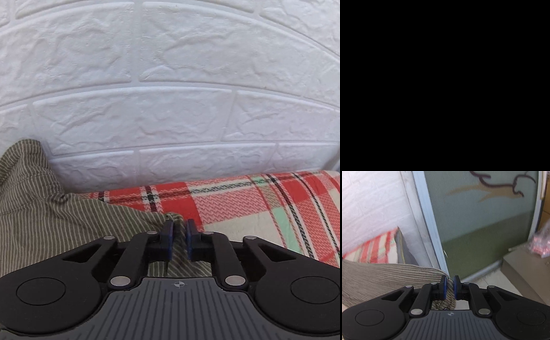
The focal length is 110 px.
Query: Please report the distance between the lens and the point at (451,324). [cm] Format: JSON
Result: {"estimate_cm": 4.8}
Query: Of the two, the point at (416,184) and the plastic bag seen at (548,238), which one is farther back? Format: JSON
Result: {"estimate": "plastic bag seen at (548,238)"}
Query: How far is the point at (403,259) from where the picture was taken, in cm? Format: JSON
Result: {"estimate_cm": 28.3}
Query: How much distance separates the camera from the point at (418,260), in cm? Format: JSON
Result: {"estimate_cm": 61.2}
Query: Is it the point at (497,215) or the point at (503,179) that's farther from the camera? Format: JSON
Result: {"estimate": "point at (497,215)"}
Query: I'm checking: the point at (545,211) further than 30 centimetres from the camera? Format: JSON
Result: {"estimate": true}
